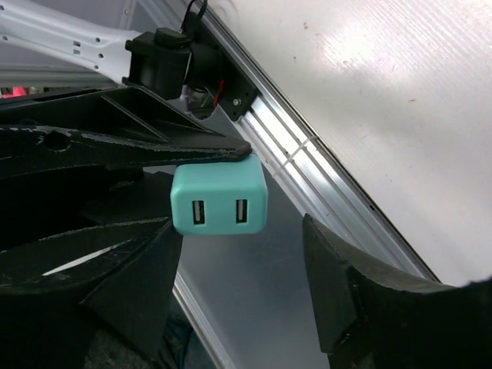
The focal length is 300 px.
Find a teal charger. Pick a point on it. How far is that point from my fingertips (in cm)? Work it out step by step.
Where the fingertips would meet: at (241, 220), depth ≈ 14.9 cm
Teal charger: at (217, 197), depth ≈ 12.4 cm
Ahead = object depth - fingertip depth = 12.4 - 14.9 = -2.5 cm
Right of the fingertips ≈ -0.9 cm
Down from the fingertips ≈ -1.2 cm
Straight-line distance = √(ahead² + right² + down²) = √((-2.5)² + (-0.9)² + (-1.2)²) = 2.9 cm
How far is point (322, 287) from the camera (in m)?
0.10
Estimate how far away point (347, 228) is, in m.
0.41
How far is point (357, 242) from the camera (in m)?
0.41
